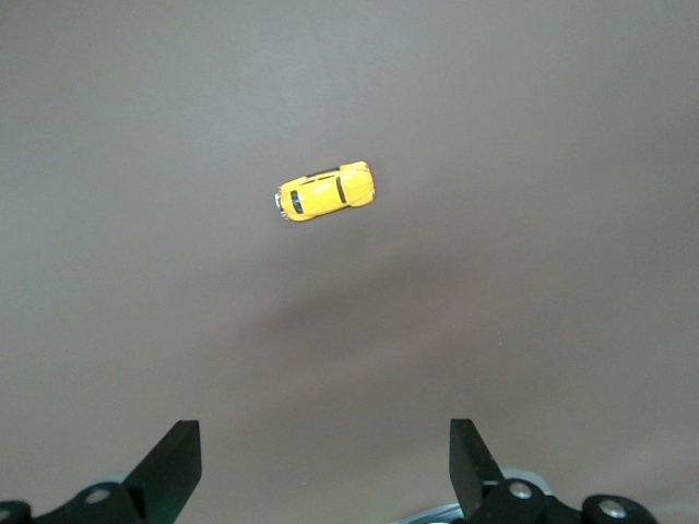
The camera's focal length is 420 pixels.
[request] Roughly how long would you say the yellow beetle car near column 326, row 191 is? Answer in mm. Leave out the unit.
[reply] 111
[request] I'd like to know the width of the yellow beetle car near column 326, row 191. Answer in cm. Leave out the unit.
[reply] 4.3
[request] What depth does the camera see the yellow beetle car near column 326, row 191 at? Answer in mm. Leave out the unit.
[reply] 455
